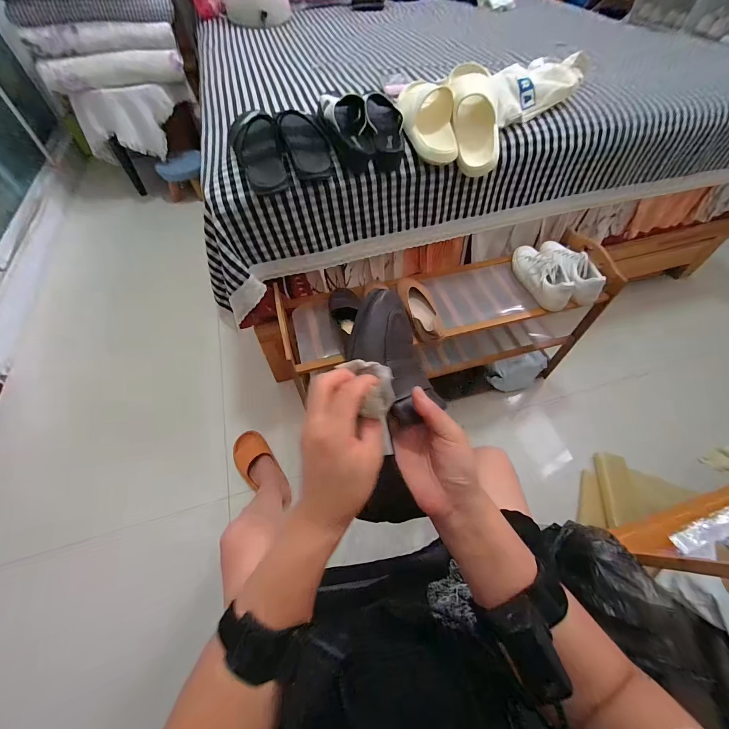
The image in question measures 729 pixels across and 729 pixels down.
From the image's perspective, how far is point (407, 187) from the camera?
0.78 metres

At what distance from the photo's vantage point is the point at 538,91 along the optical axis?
31.38 inches

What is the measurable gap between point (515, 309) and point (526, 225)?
300mm

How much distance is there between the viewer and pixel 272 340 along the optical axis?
985 millimetres

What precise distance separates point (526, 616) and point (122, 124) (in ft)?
7.64

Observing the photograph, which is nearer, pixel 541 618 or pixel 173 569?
pixel 541 618

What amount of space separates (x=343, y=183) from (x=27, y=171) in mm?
2019

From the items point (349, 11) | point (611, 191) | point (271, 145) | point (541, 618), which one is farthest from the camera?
point (349, 11)

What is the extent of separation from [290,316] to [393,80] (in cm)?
78.6

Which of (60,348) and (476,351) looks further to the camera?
(60,348)

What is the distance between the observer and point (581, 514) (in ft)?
3.29

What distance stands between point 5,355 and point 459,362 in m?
1.67

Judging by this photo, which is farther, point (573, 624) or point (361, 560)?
point (361, 560)

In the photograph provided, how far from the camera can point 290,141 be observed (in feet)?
2.28

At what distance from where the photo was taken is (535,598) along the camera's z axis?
0.906 feet

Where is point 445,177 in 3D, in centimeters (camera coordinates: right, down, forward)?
(19.8, -45.0, 78.5)

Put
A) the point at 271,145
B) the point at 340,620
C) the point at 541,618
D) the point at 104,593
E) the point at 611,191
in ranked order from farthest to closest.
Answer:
1. the point at 611,191
2. the point at 104,593
3. the point at 271,145
4. the point at 340,620
5. the point at 541,618

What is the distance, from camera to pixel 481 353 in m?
1.04

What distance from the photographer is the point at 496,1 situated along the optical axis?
160.5 centimetres

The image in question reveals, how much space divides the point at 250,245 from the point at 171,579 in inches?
34.11

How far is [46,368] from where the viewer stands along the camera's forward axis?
1.25 meters

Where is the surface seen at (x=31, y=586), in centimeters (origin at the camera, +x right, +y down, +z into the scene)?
(-79.7, 53.2, 80.6)

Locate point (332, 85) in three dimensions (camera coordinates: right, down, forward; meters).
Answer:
(-0.093, -0.829, 0.971)
